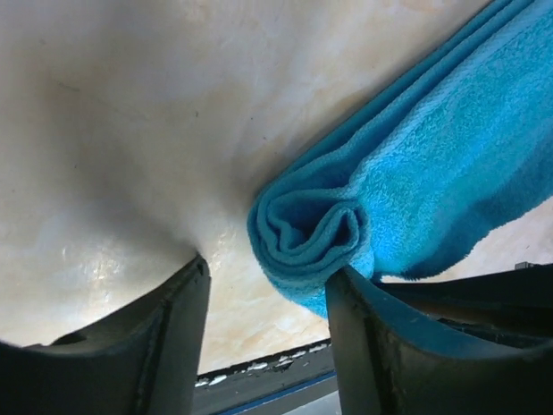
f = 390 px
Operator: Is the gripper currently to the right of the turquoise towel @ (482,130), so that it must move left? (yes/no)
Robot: No.
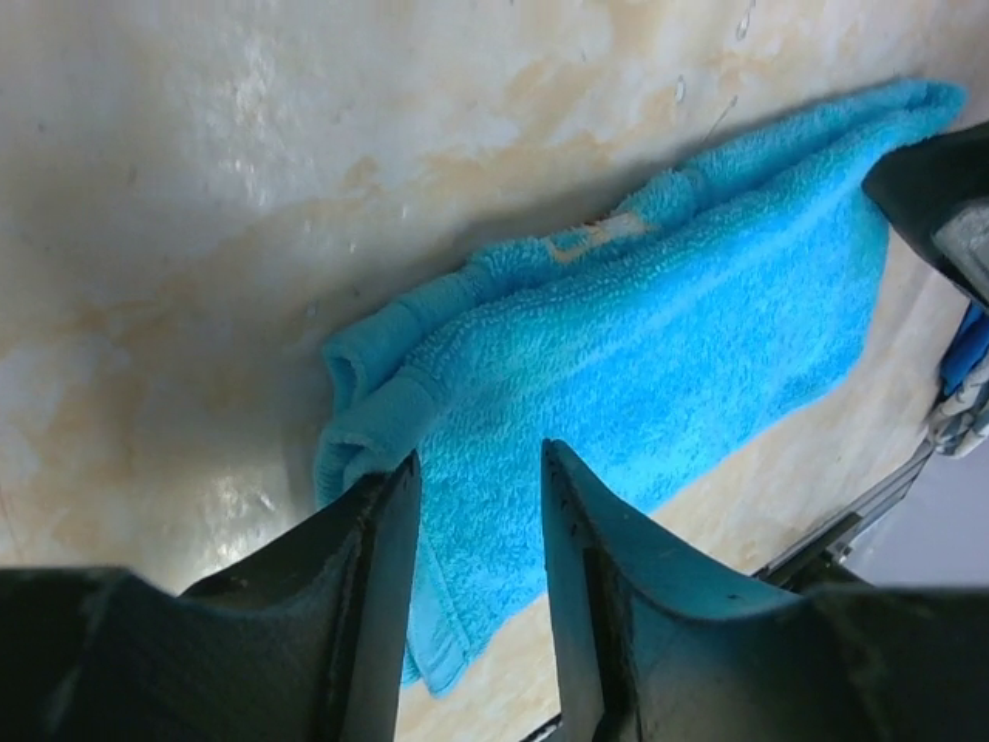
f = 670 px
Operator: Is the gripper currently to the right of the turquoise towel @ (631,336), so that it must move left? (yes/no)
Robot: No.
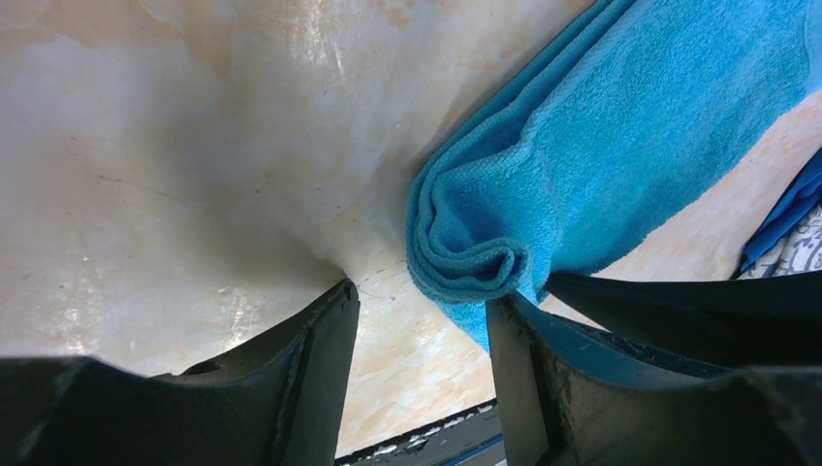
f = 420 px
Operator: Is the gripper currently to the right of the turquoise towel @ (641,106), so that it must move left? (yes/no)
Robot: No.
